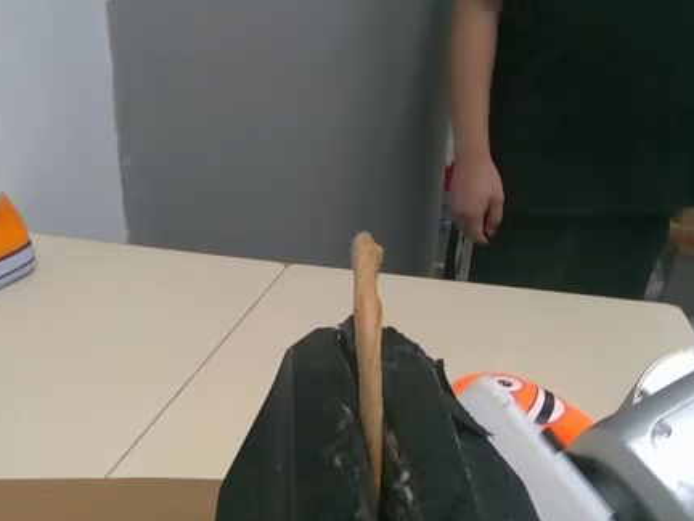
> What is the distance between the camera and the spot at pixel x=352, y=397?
7.0 centimeters
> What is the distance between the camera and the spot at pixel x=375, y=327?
7.9 centimeters
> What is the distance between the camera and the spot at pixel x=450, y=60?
86.3 centimeters
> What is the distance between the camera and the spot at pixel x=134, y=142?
96.4 centimeters
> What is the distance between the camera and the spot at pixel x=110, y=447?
37.2 centimeters
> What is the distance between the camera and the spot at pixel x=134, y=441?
38.1 centimeters
